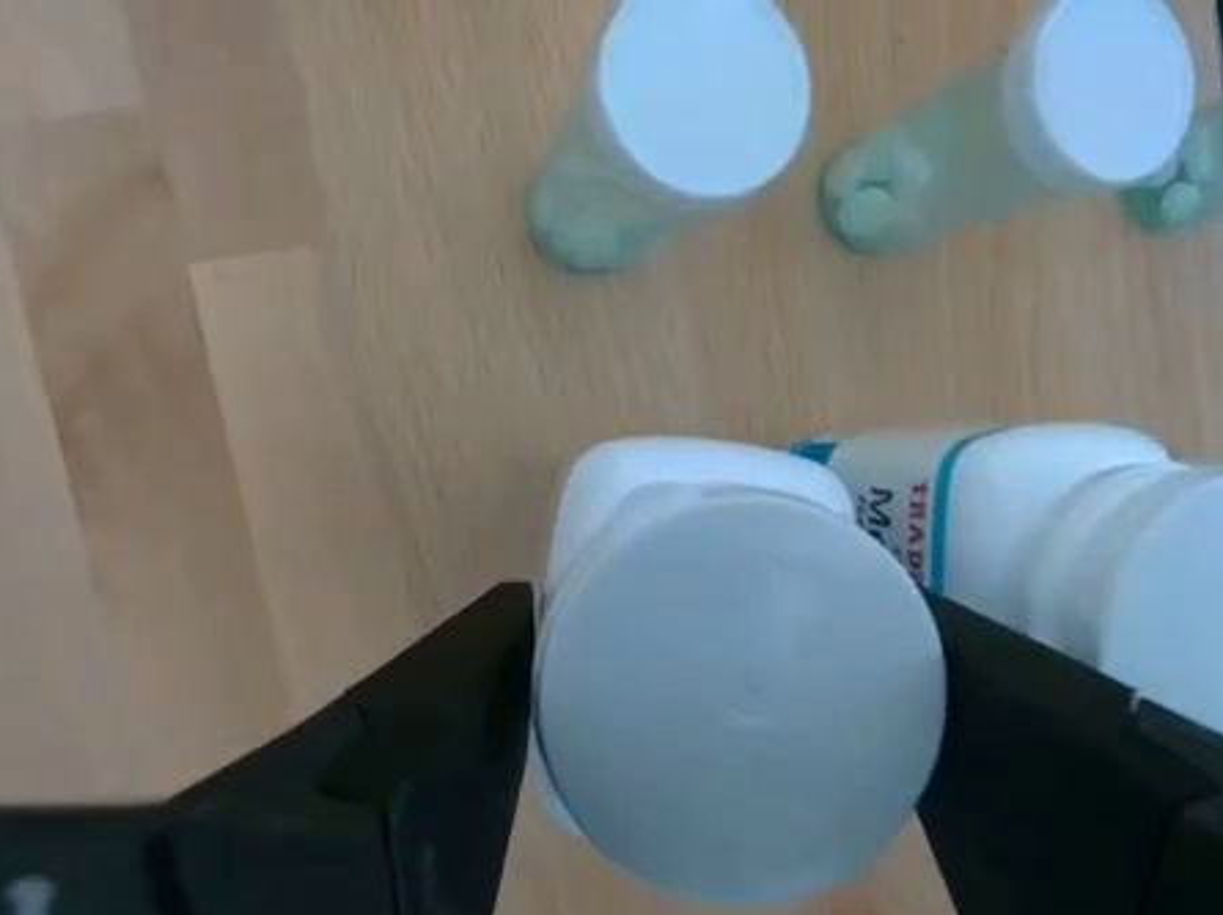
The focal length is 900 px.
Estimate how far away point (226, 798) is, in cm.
6.1
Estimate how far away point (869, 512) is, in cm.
13.5
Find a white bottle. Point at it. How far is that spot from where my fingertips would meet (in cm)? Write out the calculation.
Where the fingertips would meet: pixel (700, 646), depth ≈ 10.9 cm
White bottle: pixel (737, 721), depth ≈ 8.2 cm
Ahead = object depth − fingertip depth = 8.2 − 10.9 = -2.7 cm
Right of the fingertips ≈ 0.1 cm
Down from the fingertips ≈ 0.2 cm
Distance = √(ahead² + right² + down²) = √((-2.7)² + 0.1² + 0.2²) = 2.7 cm
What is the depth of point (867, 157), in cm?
16.5
